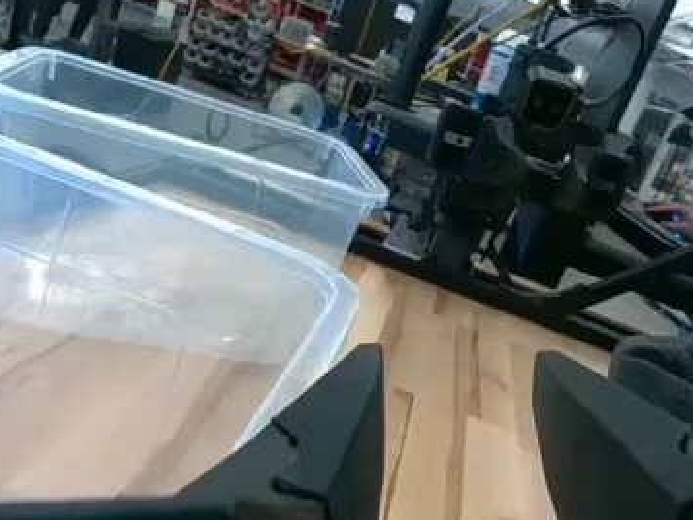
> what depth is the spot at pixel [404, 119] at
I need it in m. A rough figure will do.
Approximately 0.98 m.
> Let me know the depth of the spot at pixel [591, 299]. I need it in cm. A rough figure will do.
Close to 73 cm.
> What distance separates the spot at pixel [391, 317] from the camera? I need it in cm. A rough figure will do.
Roughly 61 cm.
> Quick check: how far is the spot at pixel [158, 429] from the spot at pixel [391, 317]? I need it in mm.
The distance is about 289 mm.
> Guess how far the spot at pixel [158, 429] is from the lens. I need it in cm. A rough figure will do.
Approximately 36 cm.
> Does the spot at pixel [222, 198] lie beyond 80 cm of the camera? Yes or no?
No.
